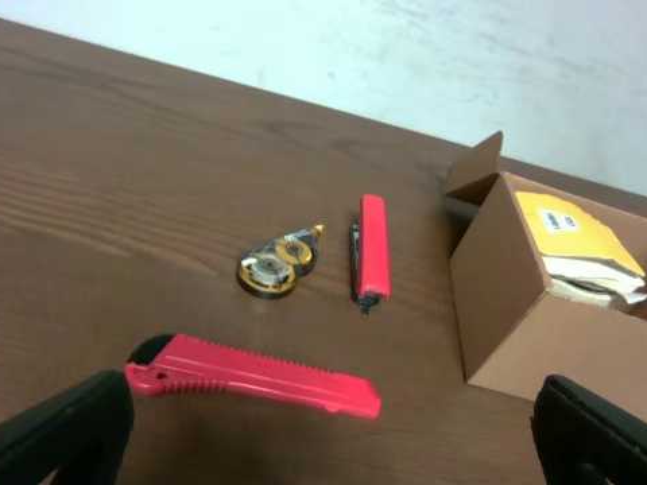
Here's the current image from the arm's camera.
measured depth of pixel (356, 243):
37.4 centimeters
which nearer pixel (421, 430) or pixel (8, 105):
pixel (421, 430)
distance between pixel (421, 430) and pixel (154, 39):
54.1 centimeters
